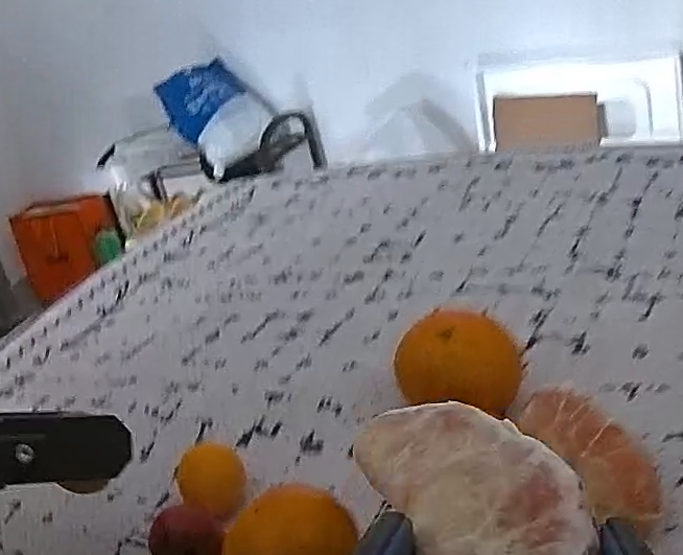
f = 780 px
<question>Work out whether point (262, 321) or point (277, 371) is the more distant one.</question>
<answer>point (262, 321)</answer>
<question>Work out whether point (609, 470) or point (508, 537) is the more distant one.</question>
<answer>point (609, 470)</answer>
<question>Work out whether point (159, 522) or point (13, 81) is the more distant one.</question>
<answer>point (13, 81)</answer>
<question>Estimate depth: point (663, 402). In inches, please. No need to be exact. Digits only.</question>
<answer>9</answer>
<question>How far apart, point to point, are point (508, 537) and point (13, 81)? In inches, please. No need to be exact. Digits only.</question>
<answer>106</answer>
